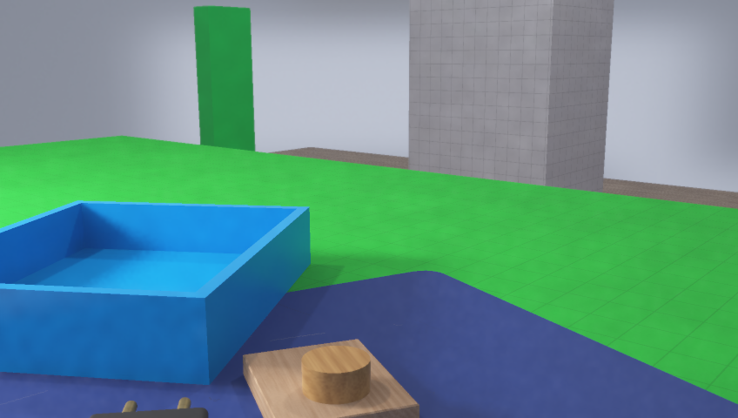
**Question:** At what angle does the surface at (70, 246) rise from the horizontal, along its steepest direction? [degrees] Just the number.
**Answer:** 90

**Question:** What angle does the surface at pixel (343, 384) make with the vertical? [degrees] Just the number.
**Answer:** 0

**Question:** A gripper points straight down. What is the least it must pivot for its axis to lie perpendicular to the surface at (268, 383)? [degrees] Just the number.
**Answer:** 0

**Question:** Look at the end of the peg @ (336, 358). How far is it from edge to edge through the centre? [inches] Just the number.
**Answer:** 1

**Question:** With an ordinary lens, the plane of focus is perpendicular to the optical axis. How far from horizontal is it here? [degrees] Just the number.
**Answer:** 78

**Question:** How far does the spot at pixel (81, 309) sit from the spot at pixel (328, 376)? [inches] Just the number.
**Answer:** 4

